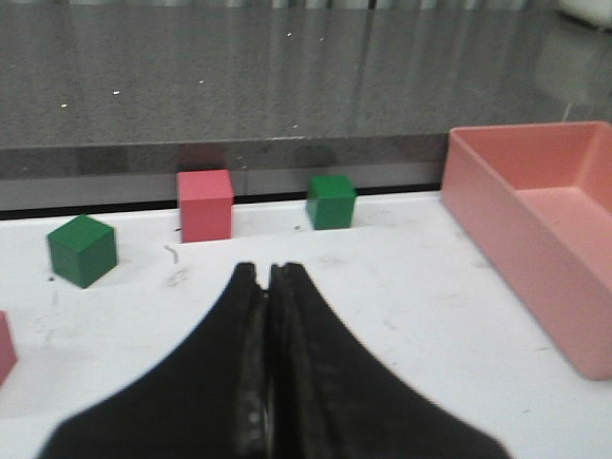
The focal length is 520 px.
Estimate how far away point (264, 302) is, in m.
0.115
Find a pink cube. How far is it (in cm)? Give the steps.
Position in the image: (205, 190)
Opposite edges: (204, 171), (209, 240)
Span in the image = √((209 - 204)² + (240 - 171)²) = 69 px
Physical span ≈ 8.1 cm
Distance = focal length · physical span / span in the image = 520 · 8.1 / 69 = 61.0 cm
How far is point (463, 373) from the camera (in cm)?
47.1
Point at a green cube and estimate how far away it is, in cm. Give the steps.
Position in the image: (82, 252)
Opposite edges: (52, 269), (114, 232)
Span in the image = √((114 - 52)² + (269 - 232)²) = 72 px
Physical span ≈ 7.3 cm
Distance = focal length · physical span / span in the image = 520 · 7.3 / 72 = 52.7 cm
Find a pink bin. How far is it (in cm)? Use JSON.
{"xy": [529, 187], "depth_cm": 74.0}
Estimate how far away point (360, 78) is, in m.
0.825
